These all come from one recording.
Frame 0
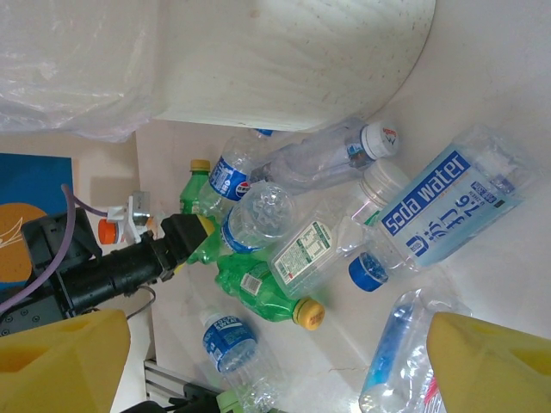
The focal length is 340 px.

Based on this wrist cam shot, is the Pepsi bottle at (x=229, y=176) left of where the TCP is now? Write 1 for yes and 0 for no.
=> 1
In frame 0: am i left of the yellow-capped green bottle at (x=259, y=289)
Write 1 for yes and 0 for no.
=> 0
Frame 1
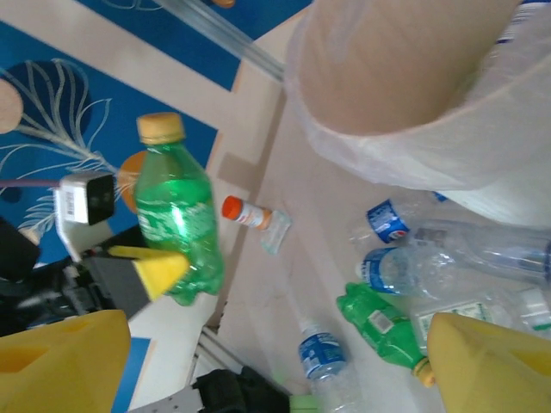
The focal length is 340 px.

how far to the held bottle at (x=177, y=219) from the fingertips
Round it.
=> 18 cm.
